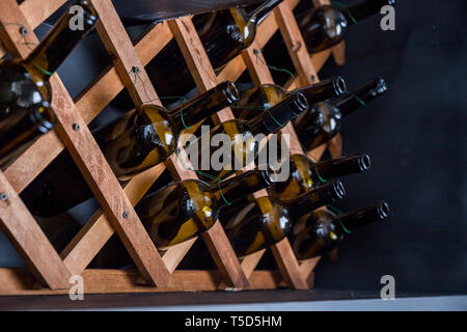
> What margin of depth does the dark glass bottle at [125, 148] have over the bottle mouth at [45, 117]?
247 millimeters
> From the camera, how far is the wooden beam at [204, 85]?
1076 millimeters
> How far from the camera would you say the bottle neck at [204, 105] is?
961 millimeters
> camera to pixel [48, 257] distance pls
869 millimeters
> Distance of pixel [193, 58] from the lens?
1069 millimeters
